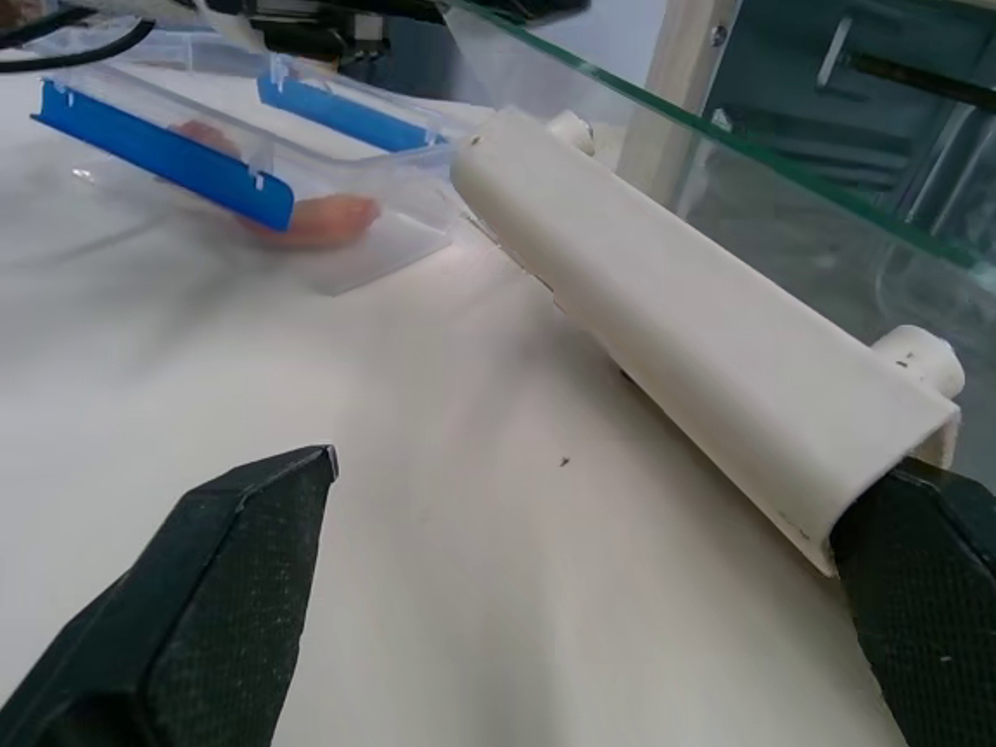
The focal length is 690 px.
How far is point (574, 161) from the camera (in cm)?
14.2
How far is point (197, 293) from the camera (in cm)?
29.9
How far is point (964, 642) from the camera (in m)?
0.066
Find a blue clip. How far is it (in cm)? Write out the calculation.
Location: (201, 170)
Opposite edges: (156, 176), (176, 133)
Size in pixels = √((176 − 156)² + (176 − 133)²) = 47 px
Real size ≈ 2.0 cm
Distance = focal length × real size / size in pixels = 690 × 2.0 / 47 = 29.4 cm
